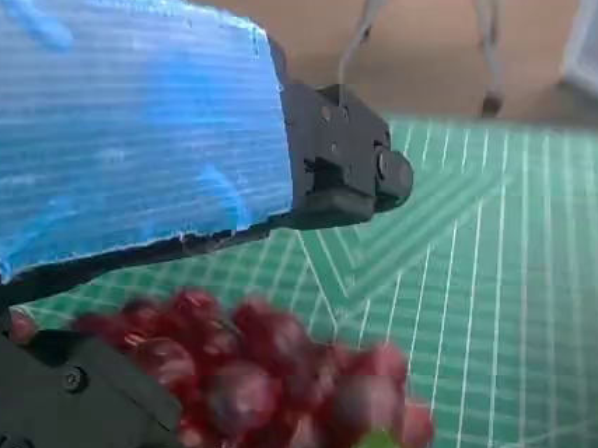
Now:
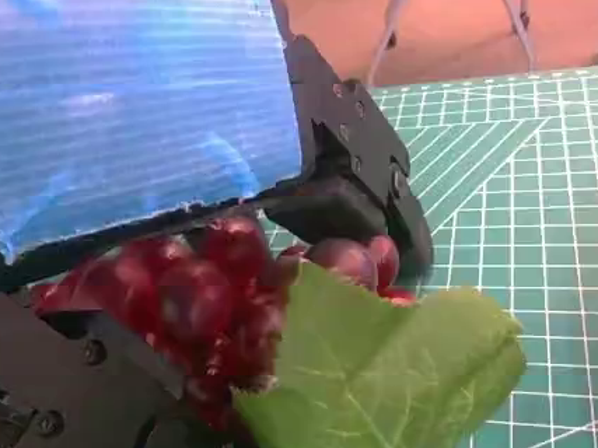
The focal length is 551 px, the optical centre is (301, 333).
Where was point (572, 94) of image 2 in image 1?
[535, 156]
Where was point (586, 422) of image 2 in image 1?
[516, 441]
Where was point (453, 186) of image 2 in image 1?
[428, 225]
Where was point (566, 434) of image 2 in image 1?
out of view
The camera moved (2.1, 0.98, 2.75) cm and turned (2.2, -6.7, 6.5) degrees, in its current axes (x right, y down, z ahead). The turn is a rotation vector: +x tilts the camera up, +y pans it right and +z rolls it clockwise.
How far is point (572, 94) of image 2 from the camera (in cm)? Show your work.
In image 1: (535, 156)
Lens distortion: small
Corrected for the turn = (535, 156) rotated by (-2.2, 6.7, -6.5) degrees = (590, 140)
Shift in y = 140 − 94 = 46 px
Pixels from centre = 140 − 333 = -193 px
Depth = (focal length × move down − pixels from centre × move ahead) ÷ shift = (551 × 0.98 − (-193) × 2.75) ÷ 46 = (539.98 − (-530.75)) ÷ 46 = 1070.73 ÷ 46 = 23.3 cm
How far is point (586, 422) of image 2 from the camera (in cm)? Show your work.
In image 1: (516, 441)
Lens distortion: small
Corrected for the turn = (516, 441) rotated by (-2.2, 6.7, -6.5) degrees = (609, 439)
Shift in x = 609 − 586 = 23 px
Pixels from centre = 609 − 301 = 308 px
Depth = (focal length × move right − pixels from centre × move ahead) ÷ shift = (551 × 2.1 − 308 × 2.75) ÷ 23 = (1157.1 − 847) ÷ 23 = 310.1 ÷ 23 = 13.5 cm
